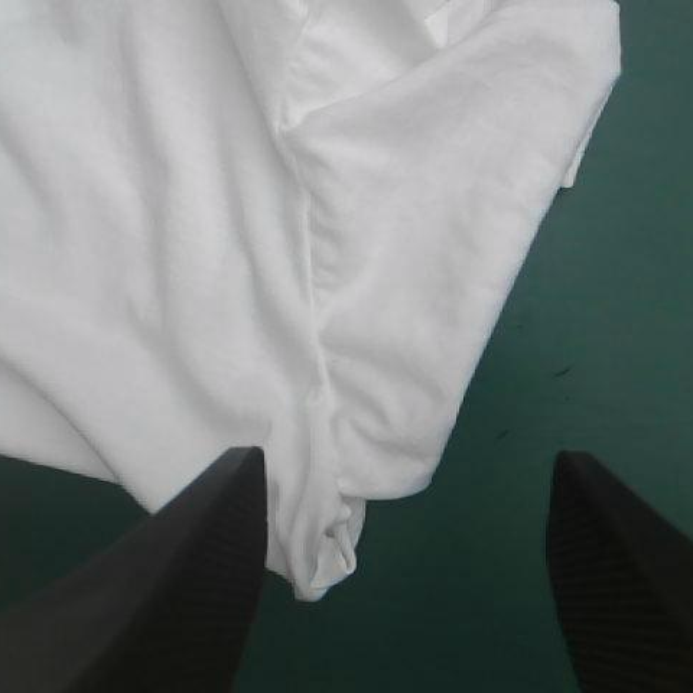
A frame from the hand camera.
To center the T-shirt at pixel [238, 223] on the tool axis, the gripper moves 2.3 inches to the left and 0.5 inches up.
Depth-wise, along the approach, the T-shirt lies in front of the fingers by 5.8 inches.
